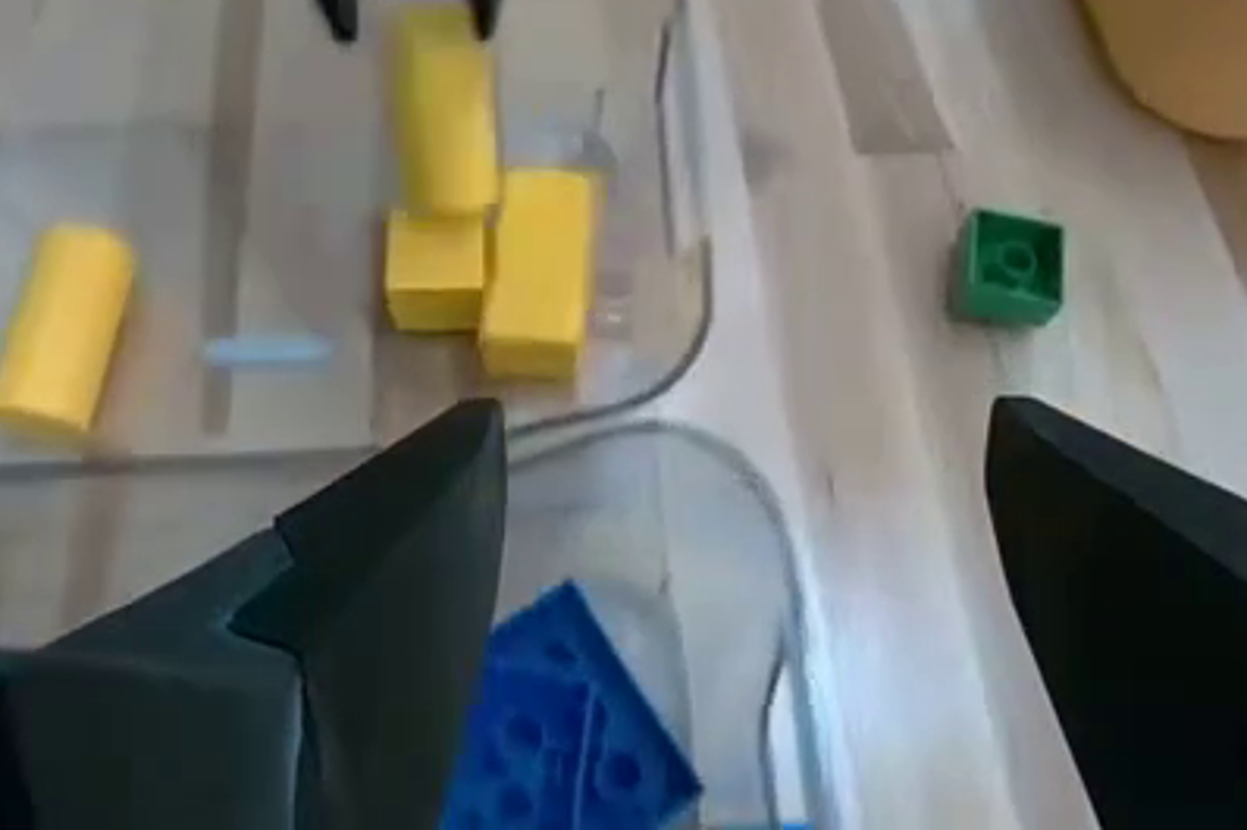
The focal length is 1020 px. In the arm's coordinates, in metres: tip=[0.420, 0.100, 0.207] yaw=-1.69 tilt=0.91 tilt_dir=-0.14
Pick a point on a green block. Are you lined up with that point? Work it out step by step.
Green block: at (1004, 286)
Where the gripper would land, going straight down: (664, 712)
Offset right in the picture ≈ 0.112 m
Offset up in the picture ≈ 0.129 m
Picture right, in the arm's axes = (cos(yaw), sin(yaw)) = (cos(-1.69), sin(-1.69)) = (-0.119, -0.993)
Picture up, in the arm's axes = (-sin(yaw), cos(yaw)) = (0.993, -0.119)
Move = offset right · picture right + offset up · picture up = 0.112 · (-0.119, -0.993) + 0.129 · (0.993, -0.119) = (0.115, -0.127) m
Target = tip + move = (0.420, 0.100) + (0.115, -0.127) = (0.535, -0.027) m
Distance to move = √(0.115² + (-0.127)²) = 0.171 m
Lined up (within 0.02 m)? 0.171 ≥ 0.02, so no
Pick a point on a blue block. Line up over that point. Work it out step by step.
Blue block: at (637, 778)
Where the gripper would land, going straight down: (664, 712)
Offset right in the picture ≈ -0.009 m
Offset up in the picture ≈ -0.019 m
Picture right, in the arm's axes = (cos(yaw), sin(yaw)) = (cos(-1.69), sin(-1.69)) = (-0.119, -0.993)
Picture up, in the arm's axes = (-sin(yaw), cos(yaw)) = (0.993, -0.119)
Move = offset right · picture right + offset up · picture up = -0.009 · (-0.119, -0.993) + (-0.019) · (0.993, -0.119) = (-0.018, 0.011) m
Target = tip + move = (0.420, 0.100) + (-0.018, 0.011) = (0.402, 0.111) m
Distance to move = √((-0.018)² + 0.011²) = 0.021 m
Already lined up (within 0.02 m)? 0.021 ≥ 0.02, so no
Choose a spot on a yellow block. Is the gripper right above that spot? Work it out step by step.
Yellow block: at (45, 393)
Where the gripper would land, going straight down: (664, 712)
Offset right in the picture ≈ -0.181 m
Offset up in the picture ≈ 0.079 m
Picture right, in the arm's axes = (cos(yaw), sin(yaw)) = (cos(-1.69), sin(-1.69)) = (-0.119, -0.993)
Picture up, in the arm's axes = (-sin(yaw), cos(yaw)) = (0.993, -0.119)
Move = offset right · picture right + offset up · picture up = -0.181 · (-0.119, -0.993) + 0.079 · (0.993, -0.119) = (0.100, 0.170) m
Target = tip + move = (0.420, 0.100) + (0.100, 0.170) = (0.520, 0.270) m
Distance to move = √(0.100² + 0.170²) = 0.197 m
Lined up (within 0.02 m)? 0.197 ≥ 0.02, so no
